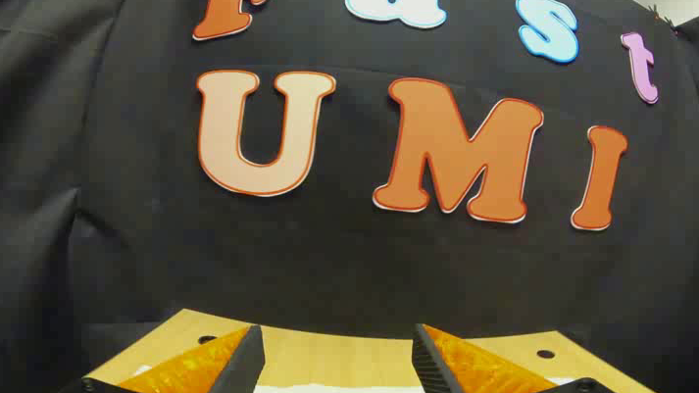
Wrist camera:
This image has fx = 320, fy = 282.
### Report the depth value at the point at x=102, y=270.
60.4 centimeters

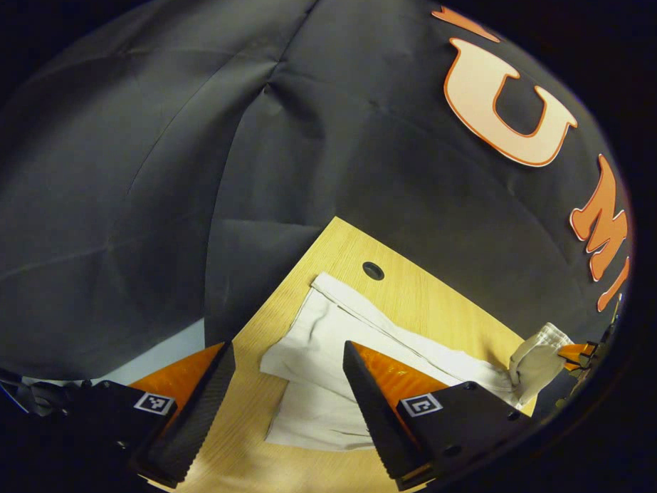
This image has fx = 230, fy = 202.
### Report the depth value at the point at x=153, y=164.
26.5 centimeters

